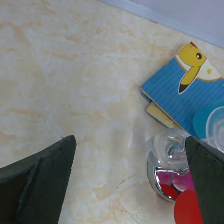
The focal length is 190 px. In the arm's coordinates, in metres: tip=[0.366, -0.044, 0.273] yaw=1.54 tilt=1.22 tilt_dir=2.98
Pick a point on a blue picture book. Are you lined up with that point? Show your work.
Blue picture book: at (185, 79)
Going straight down, the gripper lands at: (90, 164)
Error right in the image ≈ 0.227 m
Error up in the image ≈ 0.219 m
Image right, in the arm's axes = (cos(yaw), sin(yaw)) = (cos(1.54), sin(1.54)) = (0.031, 1.000)
Image up, in the arm's axes = (-sin(yaw), cos(yaw)) = (-1.000, 0.031)
Move = error right × image right + error up × image up = 0.227 × (0.031, 1.000) + 0.219 × (-1.000, 0.031) = (-0.212, 0.234) m
Goal = tip + move = (0.366, -0.044) + (-0.212, 0.234) = (0.154, 0.190) m
Distance to move = √((-0.212)² + 0.234²) = 0.316 m
Lined up (within 0.02 m)? 0.316 ≥ 0.02, so no
